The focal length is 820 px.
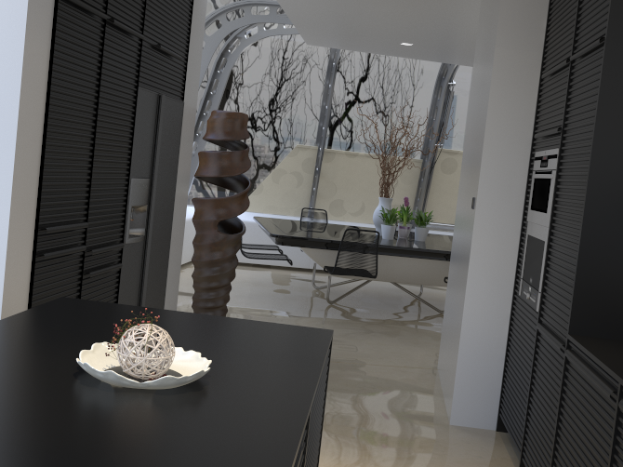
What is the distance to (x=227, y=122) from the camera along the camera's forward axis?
267 inches

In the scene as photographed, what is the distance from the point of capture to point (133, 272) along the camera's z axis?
5.25 metres

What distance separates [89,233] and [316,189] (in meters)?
7.19

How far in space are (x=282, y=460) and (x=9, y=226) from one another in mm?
2336

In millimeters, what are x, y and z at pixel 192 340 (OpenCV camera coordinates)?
(-367, 329, 2562)

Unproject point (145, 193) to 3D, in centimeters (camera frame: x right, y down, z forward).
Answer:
(-105, -26, 522)

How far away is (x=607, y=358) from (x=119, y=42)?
304 centimetres

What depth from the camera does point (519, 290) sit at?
4.71 m

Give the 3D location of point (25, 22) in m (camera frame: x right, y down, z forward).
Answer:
(-1.20, -0.88, 3.45)

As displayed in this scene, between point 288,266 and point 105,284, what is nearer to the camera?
point 105,284

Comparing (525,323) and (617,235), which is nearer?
(617,235)

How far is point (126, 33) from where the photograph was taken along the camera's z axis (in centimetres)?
465

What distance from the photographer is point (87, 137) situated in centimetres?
426

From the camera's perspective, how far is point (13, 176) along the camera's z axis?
3504 mm

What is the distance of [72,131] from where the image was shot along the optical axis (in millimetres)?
4054

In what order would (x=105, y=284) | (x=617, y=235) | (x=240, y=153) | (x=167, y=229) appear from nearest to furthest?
(x=617, y=235) < (x=105, y=284) < (x=167, y=229) < (x=240, y=153)

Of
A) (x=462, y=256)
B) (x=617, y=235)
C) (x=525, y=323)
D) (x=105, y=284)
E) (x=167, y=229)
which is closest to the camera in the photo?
(x=617, y=235)

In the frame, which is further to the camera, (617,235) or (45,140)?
(45,140)

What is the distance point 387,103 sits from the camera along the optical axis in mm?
11451

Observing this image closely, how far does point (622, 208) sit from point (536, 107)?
150 centimetres

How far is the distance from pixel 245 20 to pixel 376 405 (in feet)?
18.4

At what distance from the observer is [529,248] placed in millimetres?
4504

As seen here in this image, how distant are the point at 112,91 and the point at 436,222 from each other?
8.10m
